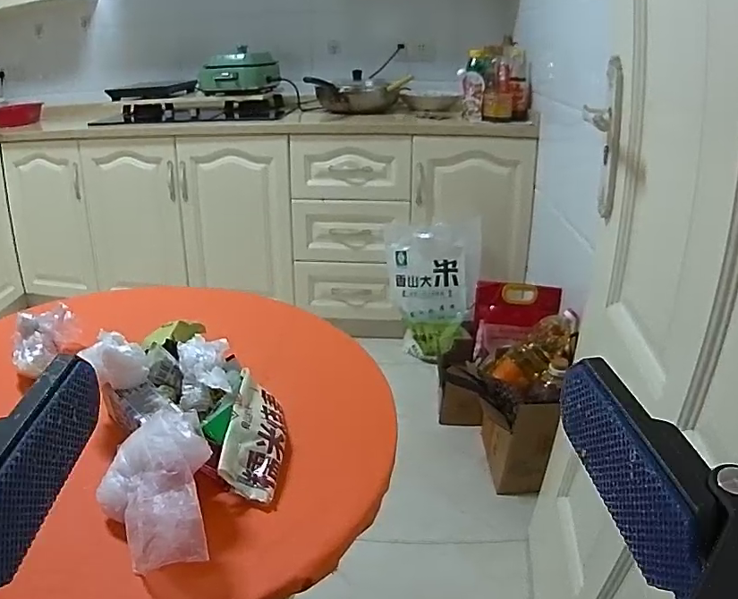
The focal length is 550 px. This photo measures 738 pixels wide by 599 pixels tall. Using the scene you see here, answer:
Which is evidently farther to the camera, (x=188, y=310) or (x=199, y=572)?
(x=188, y=310)

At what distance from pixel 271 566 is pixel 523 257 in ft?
5.424

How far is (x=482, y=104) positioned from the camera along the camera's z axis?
5.675 feet

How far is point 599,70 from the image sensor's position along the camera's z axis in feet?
3.762

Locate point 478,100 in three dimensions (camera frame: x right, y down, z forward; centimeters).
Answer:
(37.6, -65.6, 173.9)

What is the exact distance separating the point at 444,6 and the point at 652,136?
66.92 inches

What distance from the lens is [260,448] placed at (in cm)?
45.1

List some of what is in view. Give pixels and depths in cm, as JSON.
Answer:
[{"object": "orange cloth", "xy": [332, 434], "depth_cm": 51.4}, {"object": "separate crumpled bag", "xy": [43, 333], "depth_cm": 59.0}, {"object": "rice bag", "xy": [428, 282], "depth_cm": 183.2}]

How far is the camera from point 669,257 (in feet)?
1.958

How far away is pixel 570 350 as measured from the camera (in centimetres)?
128.2

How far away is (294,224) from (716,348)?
158.2 centimetres

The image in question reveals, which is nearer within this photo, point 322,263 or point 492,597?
point 492,597

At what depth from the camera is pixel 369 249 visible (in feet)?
6.269

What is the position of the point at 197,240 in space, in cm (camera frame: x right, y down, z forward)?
(-63.2, -21.0, 195.4)

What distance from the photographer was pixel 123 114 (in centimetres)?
194.0

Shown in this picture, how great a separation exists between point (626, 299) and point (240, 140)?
4.711 ft

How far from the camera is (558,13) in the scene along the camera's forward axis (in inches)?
54.21

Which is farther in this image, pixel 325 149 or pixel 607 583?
pixel 325 149
